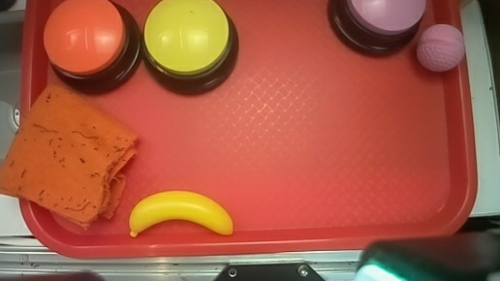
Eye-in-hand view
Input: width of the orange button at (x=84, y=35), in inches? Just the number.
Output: 2.6
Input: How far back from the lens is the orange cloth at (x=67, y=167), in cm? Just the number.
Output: 24.7
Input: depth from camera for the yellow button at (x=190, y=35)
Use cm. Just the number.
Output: 24.6
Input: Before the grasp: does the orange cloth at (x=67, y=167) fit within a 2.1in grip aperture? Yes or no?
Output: No.
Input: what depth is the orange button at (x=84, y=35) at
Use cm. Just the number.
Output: 24.4
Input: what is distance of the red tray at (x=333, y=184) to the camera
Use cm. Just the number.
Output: 27.9
